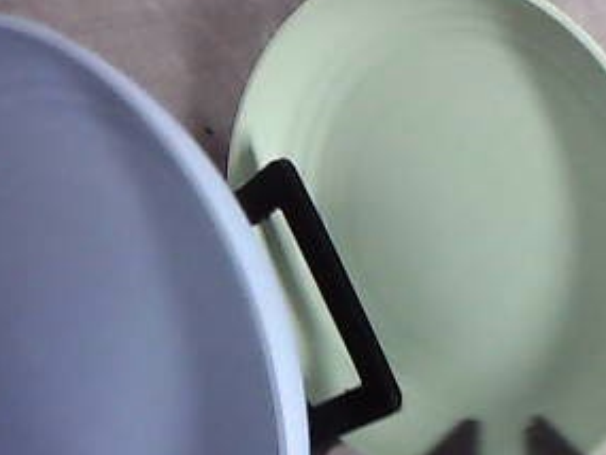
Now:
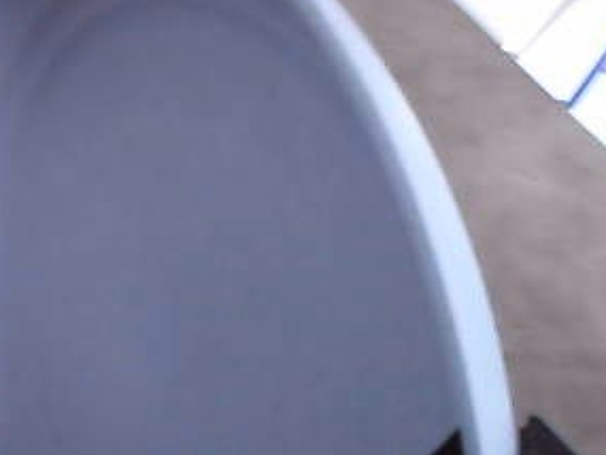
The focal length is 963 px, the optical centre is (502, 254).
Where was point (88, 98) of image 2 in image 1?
out of view
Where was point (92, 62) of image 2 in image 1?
out of view
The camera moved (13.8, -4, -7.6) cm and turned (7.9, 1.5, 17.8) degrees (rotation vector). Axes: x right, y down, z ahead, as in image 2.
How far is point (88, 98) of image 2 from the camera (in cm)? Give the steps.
In image 1: out of view, so can't triangulate
Depth by eye ≈ 18.8 cm
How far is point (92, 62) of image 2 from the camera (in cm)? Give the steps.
In image 1: out of view, so can't triangulate
Depth by eye ≈ 18.5 cm
